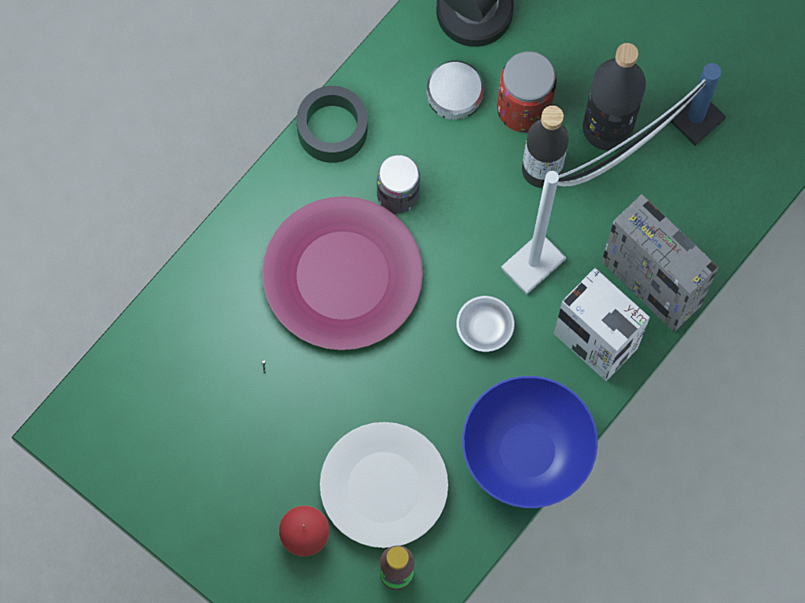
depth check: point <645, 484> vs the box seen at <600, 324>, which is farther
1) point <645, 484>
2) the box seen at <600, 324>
1
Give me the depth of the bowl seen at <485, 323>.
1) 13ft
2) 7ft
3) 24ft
1
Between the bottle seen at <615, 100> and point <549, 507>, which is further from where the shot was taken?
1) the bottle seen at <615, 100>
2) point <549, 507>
2
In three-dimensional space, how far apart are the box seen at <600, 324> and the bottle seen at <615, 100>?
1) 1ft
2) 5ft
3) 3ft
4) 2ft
1
